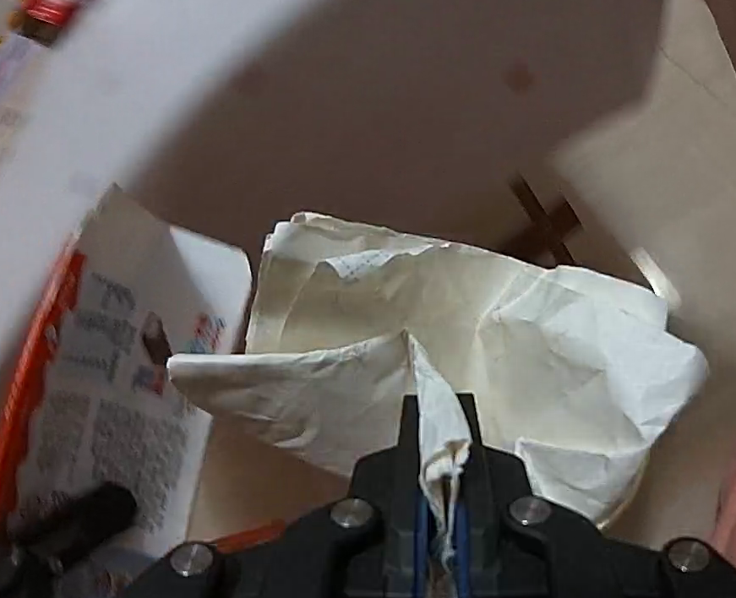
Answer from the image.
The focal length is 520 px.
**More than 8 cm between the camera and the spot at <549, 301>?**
Yes

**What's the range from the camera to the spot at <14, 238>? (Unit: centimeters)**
23.2

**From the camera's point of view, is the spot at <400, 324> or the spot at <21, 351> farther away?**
spot at <21, 351>

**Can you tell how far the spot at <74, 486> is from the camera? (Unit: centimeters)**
13.5

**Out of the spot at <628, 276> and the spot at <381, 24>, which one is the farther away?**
spot at <628, 276>

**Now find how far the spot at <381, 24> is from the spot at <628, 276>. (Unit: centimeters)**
62.9

